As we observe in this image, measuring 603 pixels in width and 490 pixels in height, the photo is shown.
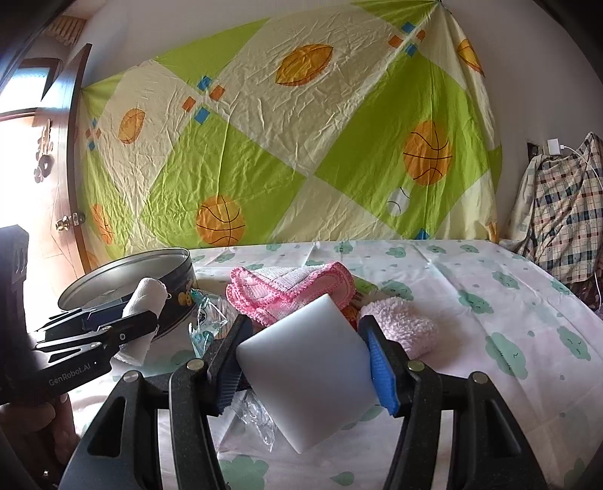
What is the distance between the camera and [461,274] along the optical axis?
0.324 m

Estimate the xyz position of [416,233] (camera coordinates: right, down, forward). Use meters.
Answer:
(0.282, -0.066, 0.532)

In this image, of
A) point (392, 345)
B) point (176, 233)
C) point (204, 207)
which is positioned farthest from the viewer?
point (176, 233)

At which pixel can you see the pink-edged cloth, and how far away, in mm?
[294,288], 203 mm

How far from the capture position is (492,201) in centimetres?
41.9

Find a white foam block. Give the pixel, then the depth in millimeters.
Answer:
[307,371], 87 millimeters

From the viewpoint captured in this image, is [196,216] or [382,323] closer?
[382,323]

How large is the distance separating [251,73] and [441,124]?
0.484m

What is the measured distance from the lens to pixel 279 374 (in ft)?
0.280

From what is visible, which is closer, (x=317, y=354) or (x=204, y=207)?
(x=317, y=354)

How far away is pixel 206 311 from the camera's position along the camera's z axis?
23.1 cm

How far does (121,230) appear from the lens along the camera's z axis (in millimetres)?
633

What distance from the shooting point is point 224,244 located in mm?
615

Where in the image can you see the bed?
[509, 302]

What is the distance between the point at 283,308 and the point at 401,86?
1.826 feet

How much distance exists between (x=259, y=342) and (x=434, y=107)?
60.9cm

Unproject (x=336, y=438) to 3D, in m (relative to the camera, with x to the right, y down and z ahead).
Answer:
(0.022, 0.121, 0.121)

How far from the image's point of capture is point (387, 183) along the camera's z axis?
1.662 feet

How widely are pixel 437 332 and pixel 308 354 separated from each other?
151 millimetres

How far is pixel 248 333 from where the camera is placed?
0.109m
